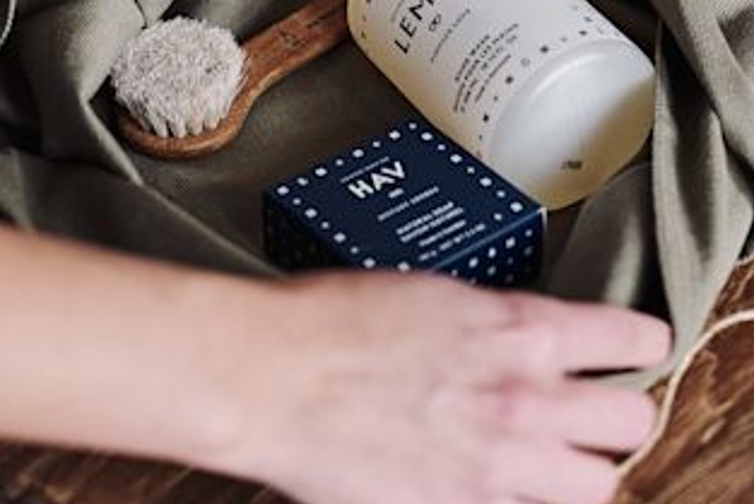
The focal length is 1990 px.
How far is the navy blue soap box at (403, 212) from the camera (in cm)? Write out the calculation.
Edge pixels: (264, 198), (545, 221)
Real size ~ 11.1 cm
Size in pixels = sqrt((545 - 264)**2 + (221 - 198)**2) = 282 px
Distance from the camera = focal length * real size / size in pixels = 1990 * 11.1 / 282 = 78.3 cm
